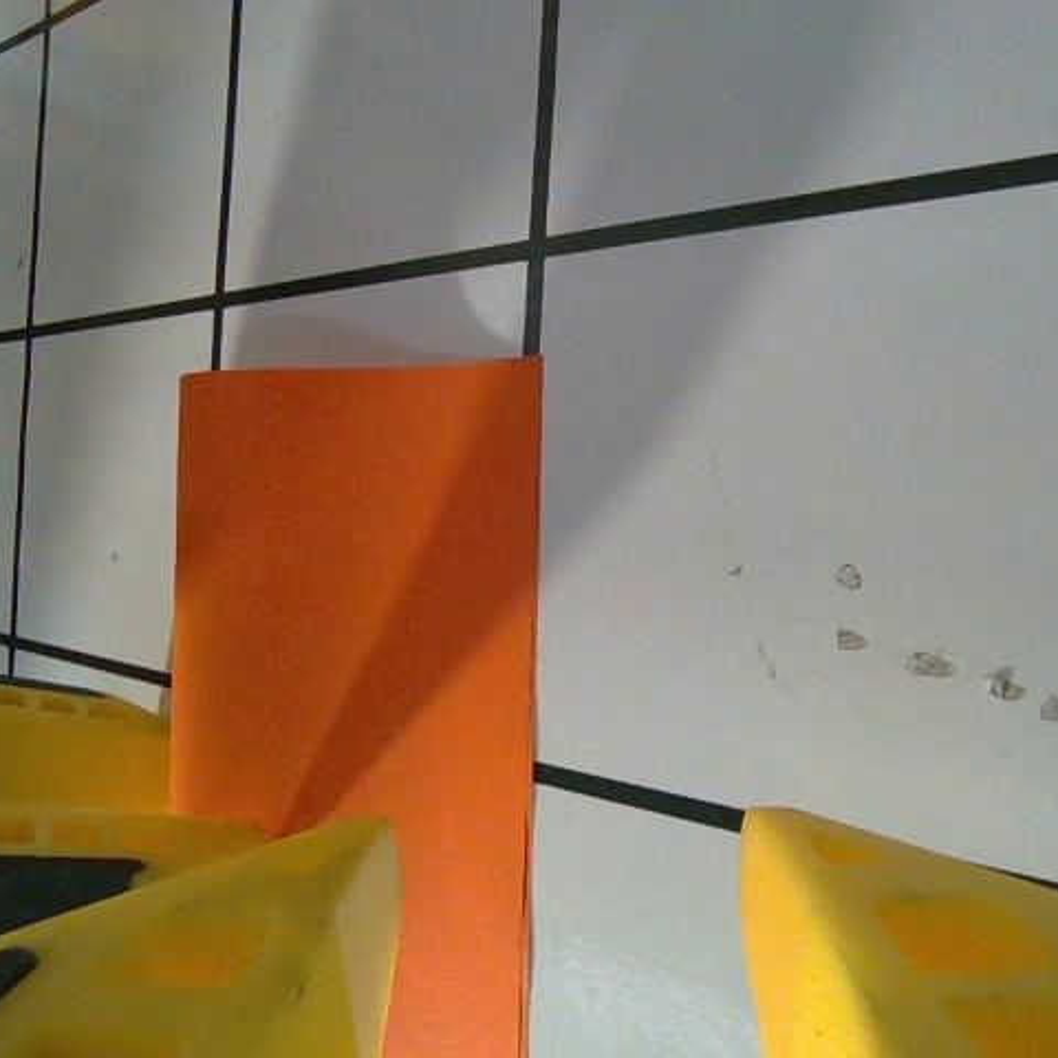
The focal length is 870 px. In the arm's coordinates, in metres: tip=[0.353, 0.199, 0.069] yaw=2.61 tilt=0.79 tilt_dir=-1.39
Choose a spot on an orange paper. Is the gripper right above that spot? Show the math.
Orange paper: pixel (358, 574)
Where the gripper would land: (760, 779)
Offset right in the picture: about -0.082 m
Offset up in the picture: about 0.037 m
Picture right, in the arm's axes = (cos(yaw), sin(yaw)) = (cos(2.61), sin(2.61)) = (-0.862, 0.507)
Picture up, in the arm's axes = (-sin(yaw), cos(yaw)) = (-0.507, -0.862)
Move = offset right * picture right + offset up * picture up = -0.082 * (-0.862, 0.507) + 0.037 * (-0.507, -0.862) = (0.052, -0.073) m
New position = tip + move = (0.353, 0.199) + (0.052, -0.073) = (0.405, 0.126) m
Distance to move = sqrt(0.052^2 + (-0.073)^2) = 0.090 m
Lined up (within 0.02 m)? 0.090 >= 0.02, so no
